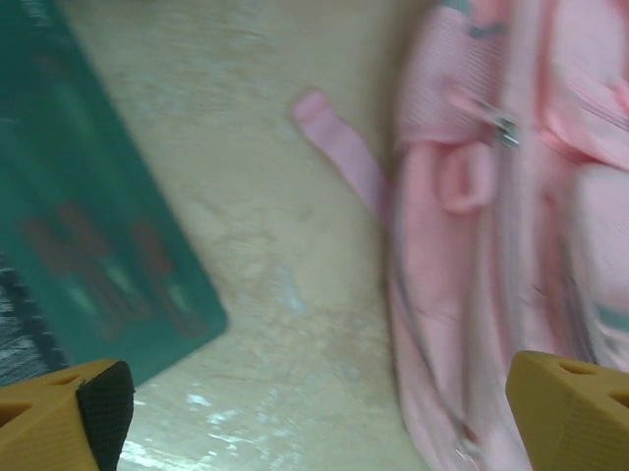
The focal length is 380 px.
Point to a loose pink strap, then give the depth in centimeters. (339, 147), 25.1 cm
